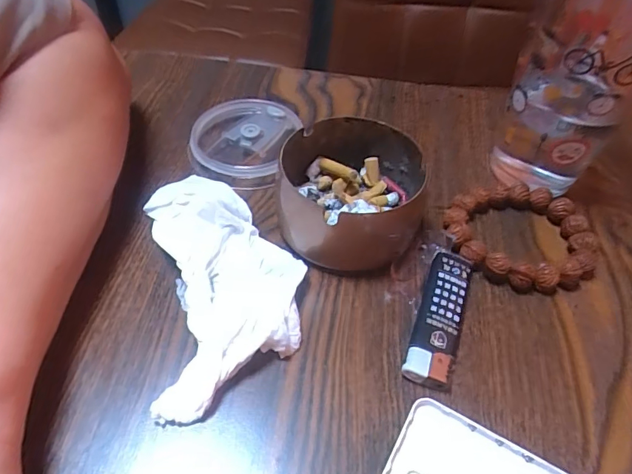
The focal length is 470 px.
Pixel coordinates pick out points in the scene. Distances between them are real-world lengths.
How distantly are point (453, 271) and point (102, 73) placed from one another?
0.228 m

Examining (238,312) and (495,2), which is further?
(495,2)

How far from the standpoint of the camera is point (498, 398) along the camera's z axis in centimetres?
22.8

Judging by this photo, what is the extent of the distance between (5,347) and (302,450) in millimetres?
130

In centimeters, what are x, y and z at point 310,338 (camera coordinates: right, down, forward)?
(-0.3, 5.3, 24.5)

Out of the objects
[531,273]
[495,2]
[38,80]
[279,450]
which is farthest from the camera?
[495,2]

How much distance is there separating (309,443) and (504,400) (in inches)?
3.86

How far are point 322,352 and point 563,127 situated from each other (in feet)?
0.634

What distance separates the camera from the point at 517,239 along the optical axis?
0.300 meters

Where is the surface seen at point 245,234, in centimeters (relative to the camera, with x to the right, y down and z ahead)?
(-4.2, -0.1, 27.9)

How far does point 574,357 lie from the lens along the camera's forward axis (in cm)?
24.5

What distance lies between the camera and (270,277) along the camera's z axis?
25.3 centimetres

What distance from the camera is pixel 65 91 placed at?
0.787 ft

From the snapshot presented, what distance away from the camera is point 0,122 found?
8.84 inches

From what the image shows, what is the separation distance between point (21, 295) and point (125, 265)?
0.236 feet

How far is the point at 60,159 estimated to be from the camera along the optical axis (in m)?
0.233

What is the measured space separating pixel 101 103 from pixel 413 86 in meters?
0.262

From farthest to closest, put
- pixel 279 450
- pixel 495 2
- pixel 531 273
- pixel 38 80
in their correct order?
pixel 495 2 > pixel 531 273 > pixel 38 80 > pixel 279 450

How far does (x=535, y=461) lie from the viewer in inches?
7.78

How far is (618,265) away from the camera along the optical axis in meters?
0.285

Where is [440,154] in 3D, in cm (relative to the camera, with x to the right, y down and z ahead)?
(9.3, -6.2, 34.9)

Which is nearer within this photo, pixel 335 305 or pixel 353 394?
pixel 353 394

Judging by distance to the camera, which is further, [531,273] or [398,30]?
[398,30]
